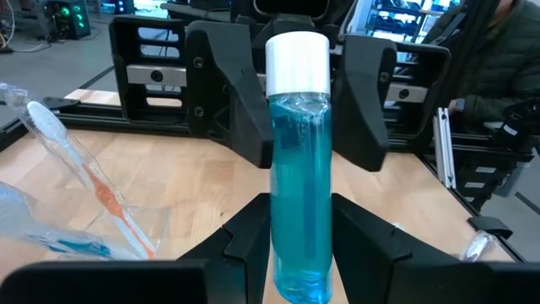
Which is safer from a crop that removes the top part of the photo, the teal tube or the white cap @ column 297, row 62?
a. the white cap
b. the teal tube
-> b. the teal tube
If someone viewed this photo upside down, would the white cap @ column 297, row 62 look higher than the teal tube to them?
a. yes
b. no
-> b. no
